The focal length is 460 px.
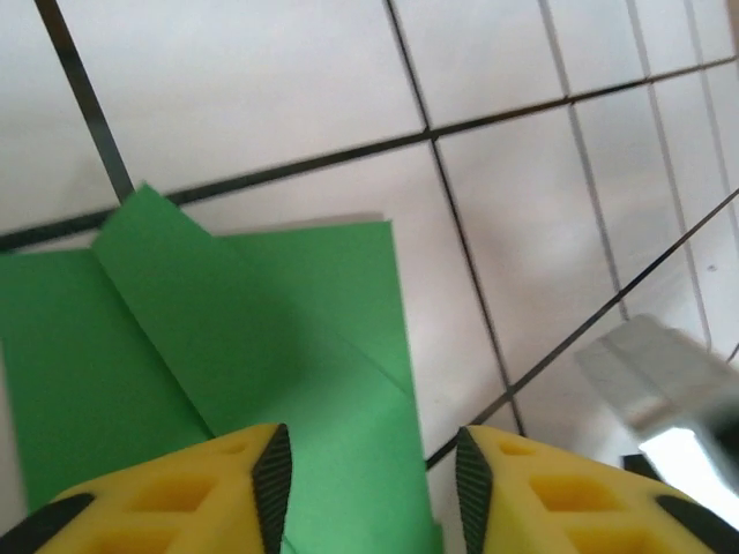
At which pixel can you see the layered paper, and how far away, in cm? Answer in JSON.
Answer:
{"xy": [267, 347], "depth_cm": 11.7}

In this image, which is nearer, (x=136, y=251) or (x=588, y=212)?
(x=136, y=251)

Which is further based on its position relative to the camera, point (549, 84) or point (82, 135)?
point (549, 84)

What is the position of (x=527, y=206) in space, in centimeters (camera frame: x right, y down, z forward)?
(6.6, -3.0, 18.8)

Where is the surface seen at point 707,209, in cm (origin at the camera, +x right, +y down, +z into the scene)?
(23.7, -4.9, 31.5)

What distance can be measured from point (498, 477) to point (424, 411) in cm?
8.0

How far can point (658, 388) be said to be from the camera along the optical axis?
101 mm

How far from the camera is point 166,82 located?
0.107 meters

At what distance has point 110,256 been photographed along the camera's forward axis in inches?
3.82

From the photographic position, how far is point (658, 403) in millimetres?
97

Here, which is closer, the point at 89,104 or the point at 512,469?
the point at 512,469

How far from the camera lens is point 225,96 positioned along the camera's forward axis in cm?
11.5

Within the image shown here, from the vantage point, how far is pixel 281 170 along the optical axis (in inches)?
4.85

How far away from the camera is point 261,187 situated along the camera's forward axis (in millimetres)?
119

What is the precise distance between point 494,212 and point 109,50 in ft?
0.436

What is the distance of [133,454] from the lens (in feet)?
0.318

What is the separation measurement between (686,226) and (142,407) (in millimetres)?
324
